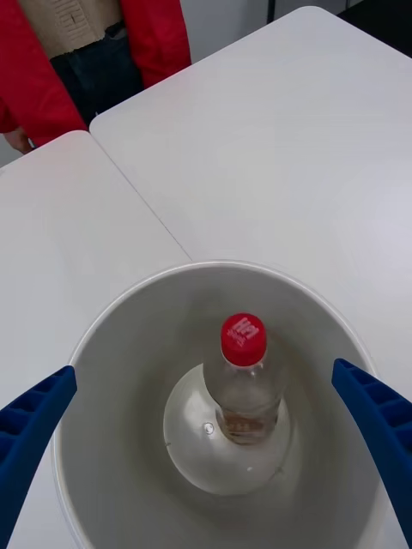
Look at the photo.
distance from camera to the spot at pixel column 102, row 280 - 506 mm
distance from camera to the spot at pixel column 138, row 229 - 542 mm
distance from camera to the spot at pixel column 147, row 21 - 689 mm
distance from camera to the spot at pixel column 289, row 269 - 489 mm
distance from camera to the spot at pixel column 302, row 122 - 622 mm
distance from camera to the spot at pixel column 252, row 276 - 263 mm
